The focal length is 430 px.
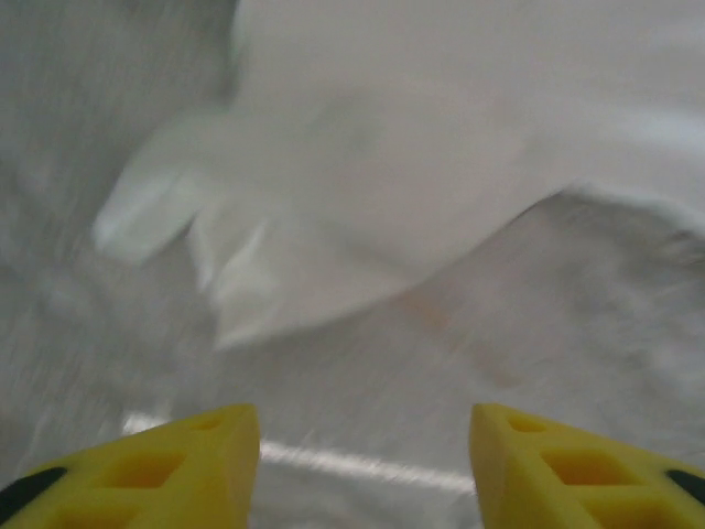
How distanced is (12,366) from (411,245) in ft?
0.621

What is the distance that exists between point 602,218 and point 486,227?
7.1 centimetres

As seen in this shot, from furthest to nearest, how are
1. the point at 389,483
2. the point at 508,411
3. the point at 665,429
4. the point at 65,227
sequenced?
the point at 665,429
the point at 389,483
the point at 65,227
the point at 508,411

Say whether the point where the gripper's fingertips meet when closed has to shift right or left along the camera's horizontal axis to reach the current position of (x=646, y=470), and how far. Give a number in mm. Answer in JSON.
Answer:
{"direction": "right", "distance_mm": 41}

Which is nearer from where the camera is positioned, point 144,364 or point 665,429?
point 144,364

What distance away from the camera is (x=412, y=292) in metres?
0.220

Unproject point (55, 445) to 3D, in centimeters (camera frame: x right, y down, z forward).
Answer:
(-13.4, 8.0, 19.0)

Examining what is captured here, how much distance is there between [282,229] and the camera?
0.208m

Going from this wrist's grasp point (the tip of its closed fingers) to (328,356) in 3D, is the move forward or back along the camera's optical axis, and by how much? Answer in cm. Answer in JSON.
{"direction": "forward", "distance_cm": 12.0}

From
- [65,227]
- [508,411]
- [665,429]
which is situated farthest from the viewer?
[665,429]

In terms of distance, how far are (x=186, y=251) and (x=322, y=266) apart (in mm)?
63

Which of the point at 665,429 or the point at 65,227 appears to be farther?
the point at 665,429

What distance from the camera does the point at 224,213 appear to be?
203 millimetres

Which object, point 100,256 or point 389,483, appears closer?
point 100,256

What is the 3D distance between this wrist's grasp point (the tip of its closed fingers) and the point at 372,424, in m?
0.132

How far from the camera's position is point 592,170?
23.8 cm

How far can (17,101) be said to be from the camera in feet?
0.611

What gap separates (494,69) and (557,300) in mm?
129

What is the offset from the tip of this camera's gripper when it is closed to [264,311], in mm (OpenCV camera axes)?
(-46, -13, 114)

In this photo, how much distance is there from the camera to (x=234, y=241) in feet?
0.669

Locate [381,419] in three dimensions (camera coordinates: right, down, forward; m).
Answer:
(0.012, 0.078, 0.218)

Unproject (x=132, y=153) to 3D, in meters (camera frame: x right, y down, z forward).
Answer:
(-0.102, -0.051, 0.195)

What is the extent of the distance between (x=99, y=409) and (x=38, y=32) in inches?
6.65

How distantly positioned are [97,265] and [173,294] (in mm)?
35

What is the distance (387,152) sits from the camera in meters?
0.217

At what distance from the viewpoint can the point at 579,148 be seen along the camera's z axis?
0.776ft

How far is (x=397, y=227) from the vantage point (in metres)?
0.219
